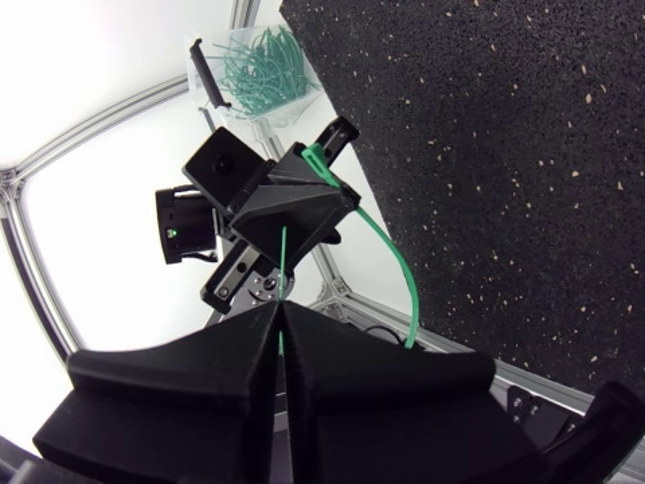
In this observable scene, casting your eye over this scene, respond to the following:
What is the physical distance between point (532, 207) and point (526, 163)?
39mm

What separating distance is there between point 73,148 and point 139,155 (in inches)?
8.05

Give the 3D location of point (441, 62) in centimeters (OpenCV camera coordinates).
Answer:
(11.3, -15.9, 22.8)

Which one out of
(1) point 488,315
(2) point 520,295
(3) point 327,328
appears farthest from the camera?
(1) point 488,315

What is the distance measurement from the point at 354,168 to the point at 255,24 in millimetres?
376

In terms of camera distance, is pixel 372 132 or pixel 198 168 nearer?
pixel 198 168

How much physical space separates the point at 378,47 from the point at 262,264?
0.860 ft

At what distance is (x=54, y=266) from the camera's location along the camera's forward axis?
1.931ft

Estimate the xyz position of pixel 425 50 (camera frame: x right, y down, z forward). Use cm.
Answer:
(10.2, -17.5, 23.4)

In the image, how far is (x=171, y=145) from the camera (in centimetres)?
69.3

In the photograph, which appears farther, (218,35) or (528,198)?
(218,35)

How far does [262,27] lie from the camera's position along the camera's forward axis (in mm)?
391

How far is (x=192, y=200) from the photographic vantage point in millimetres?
252

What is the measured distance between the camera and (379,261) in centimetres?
56.9

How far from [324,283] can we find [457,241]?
543 millimetres

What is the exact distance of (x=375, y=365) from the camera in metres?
0.049

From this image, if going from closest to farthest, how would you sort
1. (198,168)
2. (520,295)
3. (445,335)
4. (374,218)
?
(198,168), (520,295), (445,335), (374,218)

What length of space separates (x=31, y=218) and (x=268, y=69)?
75.4 cm

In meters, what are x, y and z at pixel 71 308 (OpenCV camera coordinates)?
(-0.674, 0.196, 0.613)

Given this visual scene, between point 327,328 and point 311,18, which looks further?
point 311,18

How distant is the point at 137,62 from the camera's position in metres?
0.494

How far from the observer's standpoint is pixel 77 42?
1.019ft

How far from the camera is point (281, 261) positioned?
0.608ft
